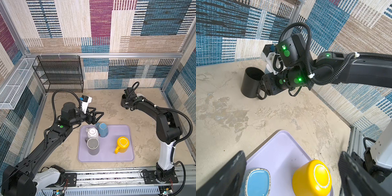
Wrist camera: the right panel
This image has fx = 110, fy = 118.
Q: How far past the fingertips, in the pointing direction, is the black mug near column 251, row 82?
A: Close to 0.326 m.
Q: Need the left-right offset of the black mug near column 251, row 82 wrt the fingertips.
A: Looks like 0.159 m left.
